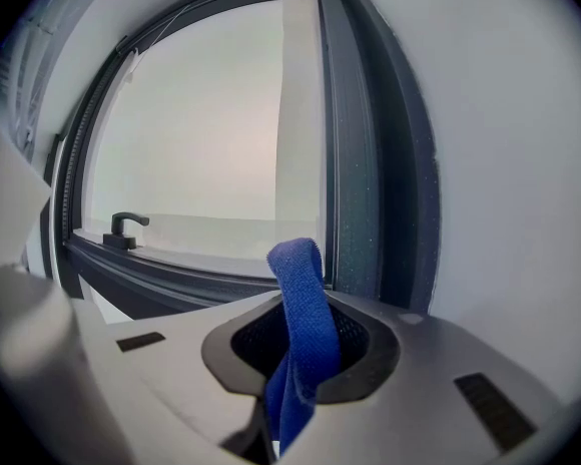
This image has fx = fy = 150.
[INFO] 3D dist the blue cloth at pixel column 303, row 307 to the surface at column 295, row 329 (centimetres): 1.4
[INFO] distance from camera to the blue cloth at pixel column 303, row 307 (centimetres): 7.8
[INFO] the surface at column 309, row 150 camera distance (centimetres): 16.4
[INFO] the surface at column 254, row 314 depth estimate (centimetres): 7.9
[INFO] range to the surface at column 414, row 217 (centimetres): 7.3
